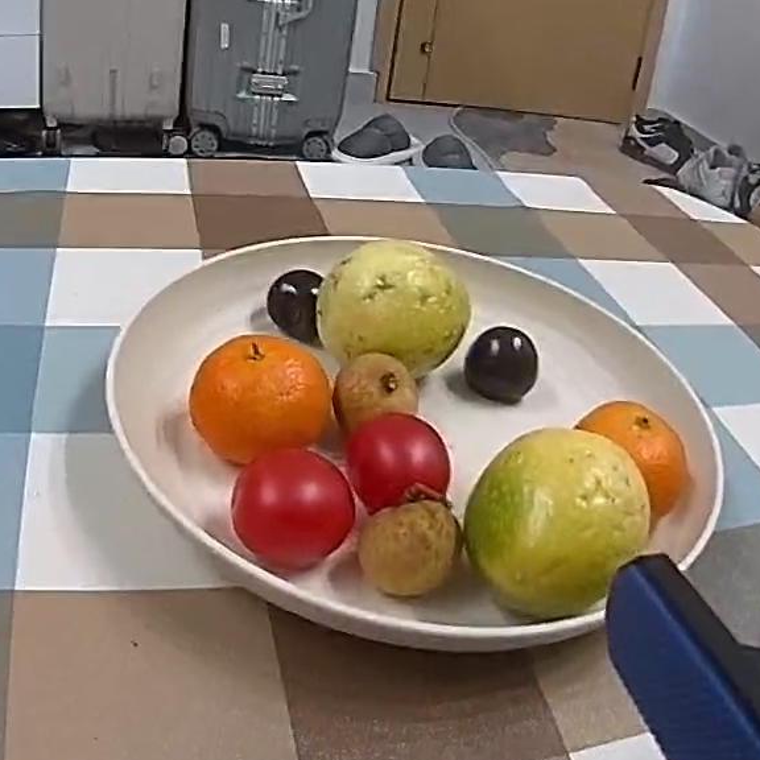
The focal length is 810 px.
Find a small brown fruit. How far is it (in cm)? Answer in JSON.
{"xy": [372, 388], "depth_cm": 24.4}
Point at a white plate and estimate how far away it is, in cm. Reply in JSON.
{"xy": [593, 358], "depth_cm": 29.9}
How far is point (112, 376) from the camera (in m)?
0.235
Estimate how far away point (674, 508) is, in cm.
22.5
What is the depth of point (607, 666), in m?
0.191
